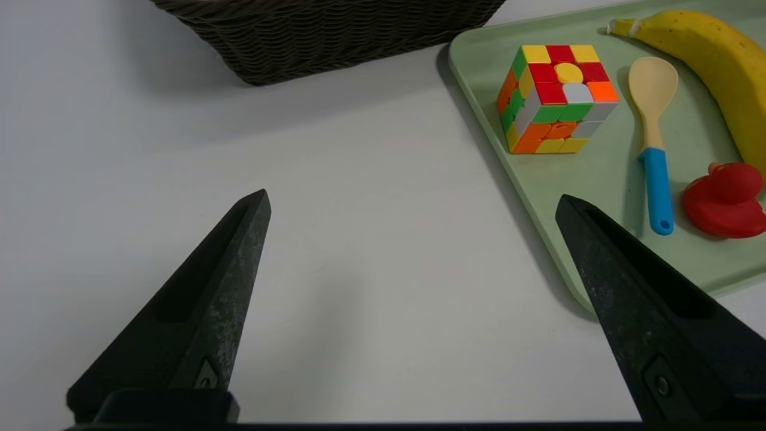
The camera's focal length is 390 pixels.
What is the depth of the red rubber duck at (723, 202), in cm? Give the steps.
True span ≈ 4.9 cm
Edge pixels: (722, 164), (724, 237)
Apparent span = √((724 - 722)² + (237 - 164)²) = 73 px
Distance from the camera = focal length × true span / apparent span = 390 × 4.9 / 73 = 26.2 cm
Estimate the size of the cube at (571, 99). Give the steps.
True span ≈ 8.6 cm
Edge pixels: (497, 99), (618, 99)
Apparent span = 618 - 497 = 121 px
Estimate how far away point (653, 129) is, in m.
0.302
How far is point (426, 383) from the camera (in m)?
0.222
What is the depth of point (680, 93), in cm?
33.6
